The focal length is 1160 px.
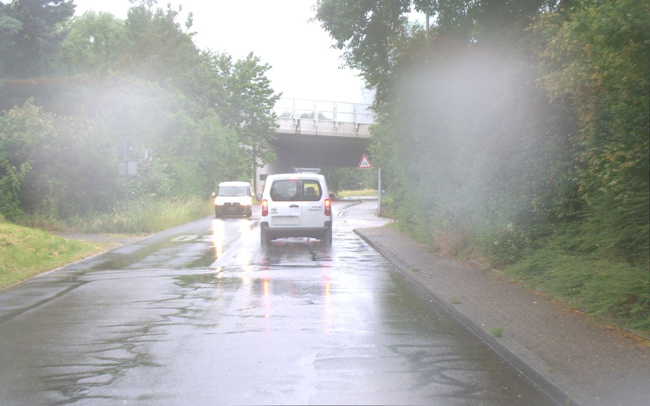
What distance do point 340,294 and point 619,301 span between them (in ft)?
55.3

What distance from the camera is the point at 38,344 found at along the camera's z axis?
11493mm

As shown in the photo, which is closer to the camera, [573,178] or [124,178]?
[573,178]

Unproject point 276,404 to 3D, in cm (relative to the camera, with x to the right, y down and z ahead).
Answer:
(-32, 142, 807)

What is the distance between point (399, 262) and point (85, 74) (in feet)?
104

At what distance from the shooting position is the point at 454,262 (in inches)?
817

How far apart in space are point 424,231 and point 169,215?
13736 millimetres

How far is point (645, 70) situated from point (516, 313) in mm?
2933

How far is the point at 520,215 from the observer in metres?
17.9

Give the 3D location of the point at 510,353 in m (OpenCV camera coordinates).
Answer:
(1.63, 1.33, 10.08)

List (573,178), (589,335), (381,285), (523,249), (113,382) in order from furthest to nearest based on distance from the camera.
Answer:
(381,285)
(523,249)
(573,178)
(589,335)
(113,382)

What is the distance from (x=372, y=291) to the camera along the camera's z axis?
191ft

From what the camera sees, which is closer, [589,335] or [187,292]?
[589,335]

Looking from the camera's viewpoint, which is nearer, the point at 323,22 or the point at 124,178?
the point at 323,22

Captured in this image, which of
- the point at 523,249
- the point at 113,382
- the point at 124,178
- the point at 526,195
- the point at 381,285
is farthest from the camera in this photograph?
the point at 381,285

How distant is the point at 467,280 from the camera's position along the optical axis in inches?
666

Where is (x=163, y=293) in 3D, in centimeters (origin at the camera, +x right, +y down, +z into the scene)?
(-230, 135, 1673)

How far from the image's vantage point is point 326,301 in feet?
92.2

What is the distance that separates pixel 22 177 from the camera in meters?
35.8

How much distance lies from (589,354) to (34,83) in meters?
36.7

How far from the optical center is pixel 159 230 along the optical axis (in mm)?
38639

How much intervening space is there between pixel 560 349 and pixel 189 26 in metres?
70.6

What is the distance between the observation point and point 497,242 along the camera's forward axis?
17840mm
